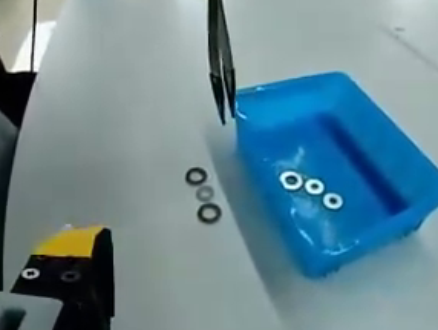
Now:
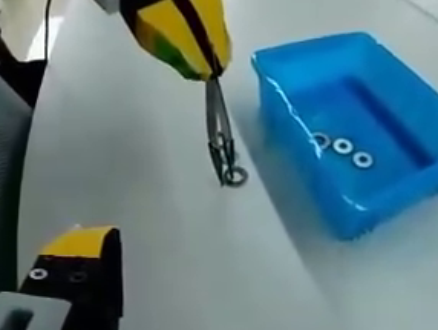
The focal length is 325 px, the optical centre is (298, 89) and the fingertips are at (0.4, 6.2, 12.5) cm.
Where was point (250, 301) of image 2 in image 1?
out of view
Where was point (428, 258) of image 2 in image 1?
[392, 298]
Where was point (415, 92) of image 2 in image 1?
[388, 136]
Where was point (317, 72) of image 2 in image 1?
[294, 111]
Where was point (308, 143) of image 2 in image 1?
[279, 184]
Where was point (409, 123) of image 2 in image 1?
[381, 165]
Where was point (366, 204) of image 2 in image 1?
[333, 248]
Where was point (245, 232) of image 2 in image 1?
[218, 267]
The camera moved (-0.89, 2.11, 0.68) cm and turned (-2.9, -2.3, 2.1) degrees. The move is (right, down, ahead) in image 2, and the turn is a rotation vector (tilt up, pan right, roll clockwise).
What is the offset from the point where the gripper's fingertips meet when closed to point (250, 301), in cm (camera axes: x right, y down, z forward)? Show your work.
Match in image 1: out of view, so can't triangulate
Depth by eye: about 16.3 cm
Right of the camera: about -2.9 cm
Down from the camera: about 12.7 cm
From the fingertips = (right, down, depth) - fingertips = (-2.9, 12.7, 16.3) - (0.4, 6.2, 12.5) = (-3.3, 6.5, 3.8) cm
Between the fingers? no
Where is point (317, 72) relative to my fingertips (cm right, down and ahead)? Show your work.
Match in image 1: (294, 111)
Lens distortion: small
Without the rotation = (294, 111) rotated by (2.9, 2.3, -2.1) degrees = (308, 94)
Shift in y = 94 - 72 = 22 px
Pixels from centre = 94 - 89 = 5 px
Depth = (focal length * move down - pixels from centre * move ahead) / shift = (325 * 2.11 - 5 * 0.68) / 22 = (685.75 - 3.4) / 22 = 682.35 / 22 = 31.0 cm
Right of the camera = (x - centre x) * depth / focal length = (317 - 298) * 31.0 / 325 = 1.8 cm
Down from the camera = (y - centre y) * depth / focal length = (72 - 89) * 31.0 / 325 = -1.6 cm
From the fingertips = (right, down, depth) - fingertips = (1.8, -1.6, 31.0) - (0.4, 6.2, 12.5) = (1.4, -7.8, 18.5) cm
Between the fingers? no
